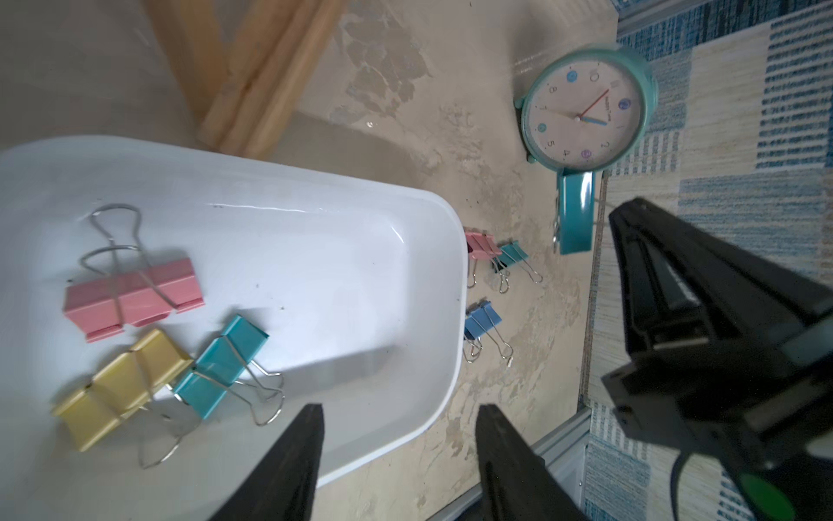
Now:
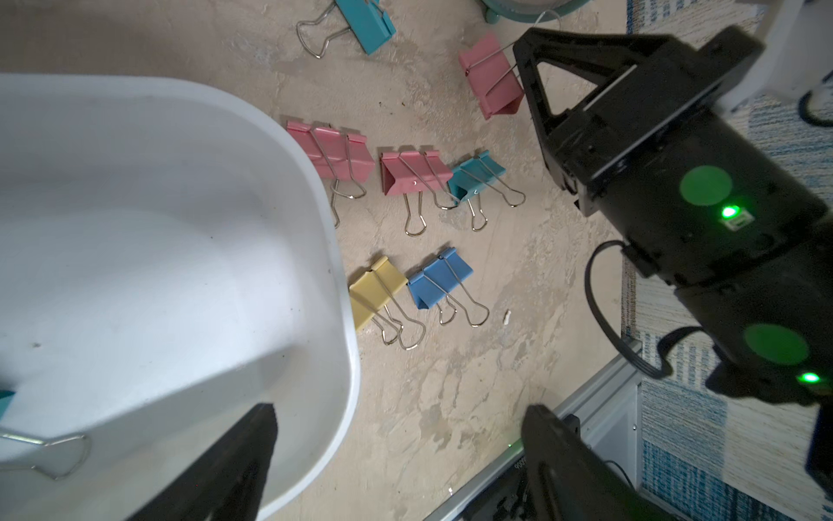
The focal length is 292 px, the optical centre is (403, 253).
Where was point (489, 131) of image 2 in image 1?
[518, 228]
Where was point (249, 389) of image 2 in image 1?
[365, 370]
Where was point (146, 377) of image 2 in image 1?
[321, 345]
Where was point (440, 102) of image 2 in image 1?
[496, 204]
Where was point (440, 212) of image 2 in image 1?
[484, 275]
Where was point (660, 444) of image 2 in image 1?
[598, 503]
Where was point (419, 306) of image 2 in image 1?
[462, 338]
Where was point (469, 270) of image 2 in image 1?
[499, 319]
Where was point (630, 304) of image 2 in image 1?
[585, 376]
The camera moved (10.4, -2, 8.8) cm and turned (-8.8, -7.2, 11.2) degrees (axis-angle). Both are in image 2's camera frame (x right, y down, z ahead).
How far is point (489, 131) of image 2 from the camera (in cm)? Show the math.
Match in image 1: (518, 228)
Lens distortion: small
Without the rotation = (518, 228) rotated by (8.8, 7.2, -11.2) degrees = (555, 151)
Parallax in x = 555 - 489 = 66 px
Pixels from centre = 555 - 403 = 152 px
Depth = (focal length * move right - pixels from centre * move ahead) / parallax = (292 * 10.4 - 152 * 8.8) / 66 = (3036.8 - 1337.6) / 66 = 1699.2 / 66 = 25.7 cm
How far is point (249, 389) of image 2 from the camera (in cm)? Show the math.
Match in image 1: (365, 370)
Lens distortion: small
Without the rotation = (365, 370) rotated by (8.8, 7.2, -11.2) degrees = (421, 322)
Parallax in x = 421 - 249 = 172 px
Pixels from centre = 421 - 403 = 18 px
Depth = (focal length * move right - pixels from centre * move ahead) / parallax = (292 * 10.4 - 18 * 8.8) / 172 = (3036.8 - 158.4) / 172 = 2878.4 / 172 = 16.7 cm
